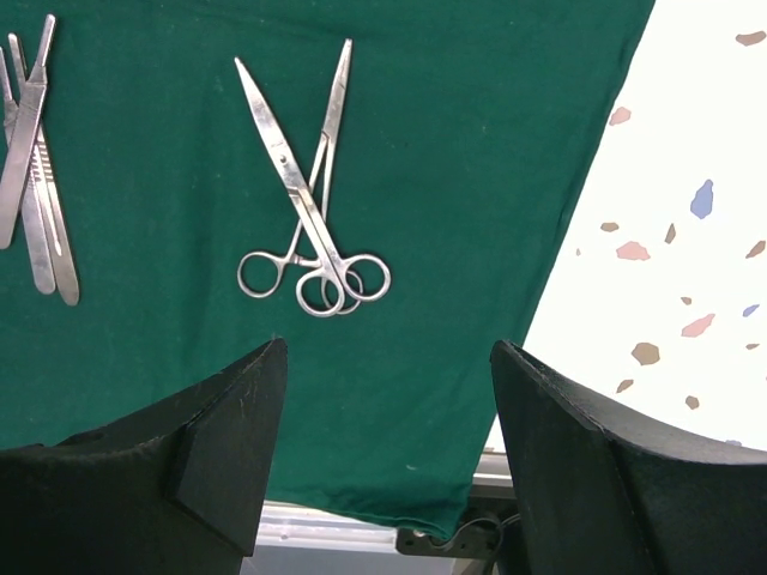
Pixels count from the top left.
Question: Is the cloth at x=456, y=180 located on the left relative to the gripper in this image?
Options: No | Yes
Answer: No

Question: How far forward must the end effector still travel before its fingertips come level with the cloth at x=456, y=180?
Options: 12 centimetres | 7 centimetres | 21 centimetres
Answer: 12 centimetres

